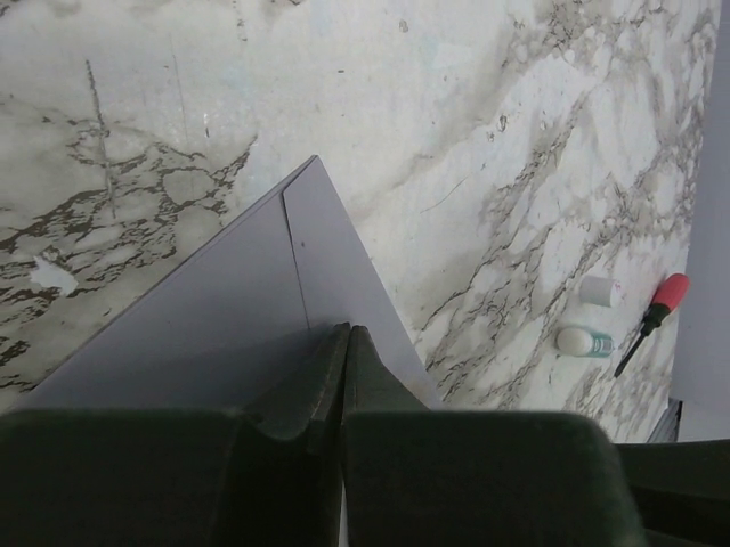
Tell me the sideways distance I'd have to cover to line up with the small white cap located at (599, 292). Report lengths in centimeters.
right 16.5 cm
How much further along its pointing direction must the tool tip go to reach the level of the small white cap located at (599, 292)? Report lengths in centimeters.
10.8 cm
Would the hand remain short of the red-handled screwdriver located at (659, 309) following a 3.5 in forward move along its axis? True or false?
true
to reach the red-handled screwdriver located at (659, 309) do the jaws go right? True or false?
true
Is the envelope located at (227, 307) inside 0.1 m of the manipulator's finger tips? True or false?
true
